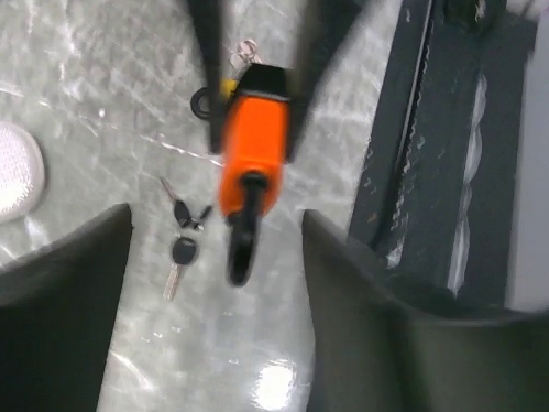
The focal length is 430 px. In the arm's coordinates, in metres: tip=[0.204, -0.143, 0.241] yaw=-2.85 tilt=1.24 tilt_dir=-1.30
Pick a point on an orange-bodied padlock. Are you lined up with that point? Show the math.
Orange-bodied padlock: at (259, 106)
Going straight down, the gripper lands at: (216, 218)
Gap right in the picture: about 0.012 m
Gap up in the picture: about 0.034 m
Picture right, in the arm's axes = (cos(yaw), sin(yaw)) = (cos(-2.85), sin(-2.85)) = (-0.958, -0.287)
Picture up, in the arm's axes = (-sin(yaw), cos(yaw)) = (0.287, -0.958)
Move = gap right * picture right + gap up * picture up = 0.012 * (-0.958, -0.287) + 0.034 * (0.287, -0.958) = (-0.002, -0.036) m
New position = tip + move = (0.204, -0.143) + (-0.002, -0.036) = (0.202, -0.179) m
Distance to move = sqrt((-0.002)^2 + (-0.036)^2) = 0.036 m
Lined up (within 0.02 m)? 0.036 >= 0.02, so no
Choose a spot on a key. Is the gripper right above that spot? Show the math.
Key: at (185, 249)
Going straight down, the gripper lands at: (216, 218)
Gap right in the picture: about -0.023 m
Gap up in the picture: about 0.027 m (measured parallel to the ground, though from here the point appears below the landing spot)
Picture right, in the arm's axes = (cos(yaw), sin(yaw)) = (cos(-2.85), sin(-2.85)) = (-0.958, -0.287)
Picture up, in the arm's axes = (-sin(yaw), cos(yaw)) = (0.287, -0.958)
Move = gap right * picture right + gap up * picture up = -0.023 * (-0.958, -0.287) + 0.027 * (0.287, -0.958) = (0.030, -0.019) m
New position = tip + move = (0.204, -0.143) + (0.030, -0.019) = (0.234, -0.162) m
Distance to move = sqrt(0.030^2 + (-0.019)^2) = 0.036 m
Lined up (within 0.02 m)? 0.036 >= 0.02, so no
